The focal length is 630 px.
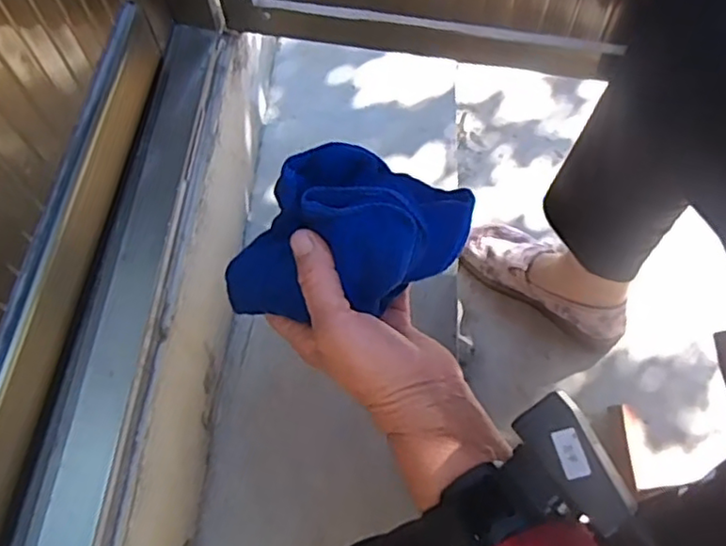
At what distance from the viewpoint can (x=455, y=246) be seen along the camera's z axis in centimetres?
38.7

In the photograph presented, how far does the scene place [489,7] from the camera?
103.1 centimetres

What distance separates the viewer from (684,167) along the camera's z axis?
0.537m

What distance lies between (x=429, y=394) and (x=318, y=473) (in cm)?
34.7

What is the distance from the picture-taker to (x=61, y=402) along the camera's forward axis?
51.8cm

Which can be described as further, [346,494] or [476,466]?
[346,494]

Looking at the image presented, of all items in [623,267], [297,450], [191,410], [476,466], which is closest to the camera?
[476,466]

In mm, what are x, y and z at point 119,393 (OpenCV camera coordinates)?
(-200, 99, 515)

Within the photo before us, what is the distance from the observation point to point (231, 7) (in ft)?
2.222

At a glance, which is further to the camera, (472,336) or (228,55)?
(472,336)

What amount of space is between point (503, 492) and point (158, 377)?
0.335m

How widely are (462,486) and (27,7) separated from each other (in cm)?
75.3

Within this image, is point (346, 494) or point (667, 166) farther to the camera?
point (346, 494)

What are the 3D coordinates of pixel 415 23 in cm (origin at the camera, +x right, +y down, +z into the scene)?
(5.3, -25.5, 64.0)

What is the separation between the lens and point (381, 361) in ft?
1.118

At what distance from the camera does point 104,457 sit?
496mm

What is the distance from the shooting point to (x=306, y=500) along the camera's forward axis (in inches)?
24.89

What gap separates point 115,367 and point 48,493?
0.343 ft

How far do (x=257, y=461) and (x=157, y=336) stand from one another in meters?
0.187

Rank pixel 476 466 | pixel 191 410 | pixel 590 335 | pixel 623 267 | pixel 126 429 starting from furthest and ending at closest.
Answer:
pixel 590 335 → pixel 623 267 → pixel 191 410 → pixel 126 429 → pixel 476 466

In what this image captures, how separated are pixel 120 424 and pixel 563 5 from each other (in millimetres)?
1025

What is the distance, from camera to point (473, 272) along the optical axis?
88.3 centimetres

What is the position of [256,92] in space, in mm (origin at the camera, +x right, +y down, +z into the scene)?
(-137, -232, 807)
